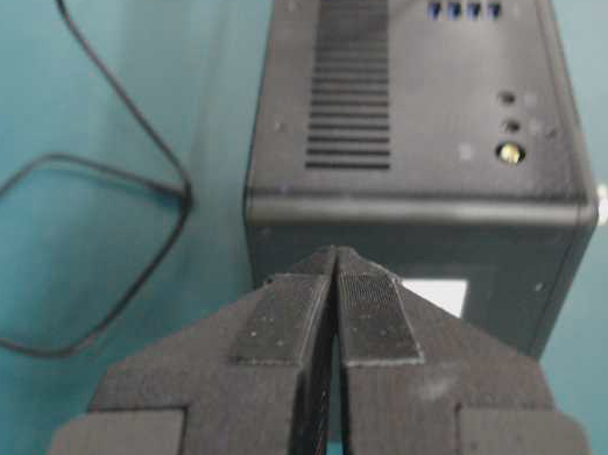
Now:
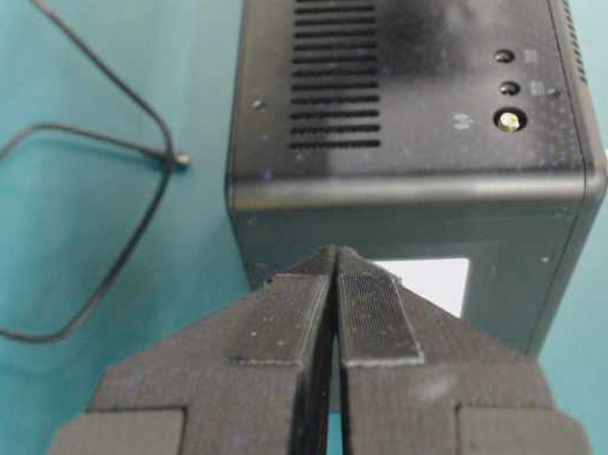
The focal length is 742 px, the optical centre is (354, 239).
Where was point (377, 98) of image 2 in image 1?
[389, 127]
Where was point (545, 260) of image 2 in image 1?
[538, 287]
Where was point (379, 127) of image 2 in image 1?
[389, 152]
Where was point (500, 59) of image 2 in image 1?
[502, 100]
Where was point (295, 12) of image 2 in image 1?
[316, 49]
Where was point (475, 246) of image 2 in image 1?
[474, 268]
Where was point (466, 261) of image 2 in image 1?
[464, 283]
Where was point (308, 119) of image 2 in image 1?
[323, 143]
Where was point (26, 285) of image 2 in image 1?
[38, 306]
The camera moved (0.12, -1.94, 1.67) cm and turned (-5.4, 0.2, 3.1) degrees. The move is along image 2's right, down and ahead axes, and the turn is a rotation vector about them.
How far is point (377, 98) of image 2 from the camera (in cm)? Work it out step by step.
Same point in image 1: (389, 127)
Lens distortion: small
With the camera's turn undone = (389, 127) rotated by (5.4, -0.2, -3.1) degrees = (379, 53)
Shift in y = 53 - 98 = -45 px
Pixels from centre = 53 - 239 = -186 px
Depth = (focal length * move down - pixels from centre * move ahead) / shift = (742 * (-1.94) - (-186) * 1.67) / (-45) = (-1439.48 - (-310.62)) / (-45) = -1128.86 / (-45) = 25.1 cm
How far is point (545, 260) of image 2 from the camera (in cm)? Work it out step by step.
Same point in image 1: (538, 287)
Lens distortion: small
With the camera's turn undone = (538, 287) rotated by (5.4, -0.2, -3.1) degrees = (535, 207)
Shift in y = 207 - 260 = -53 px
Pixels from centre = 207 - 239 = -32 px
Depth = (focal length * move down - pixels from centre * move ahead) / shift = (742 * (-1.94) - (-32) * 1.67) / (-53) = (-1439.48 - (-53.44)) / (-53) = -1386.04 / (-53) = 26.2 cm
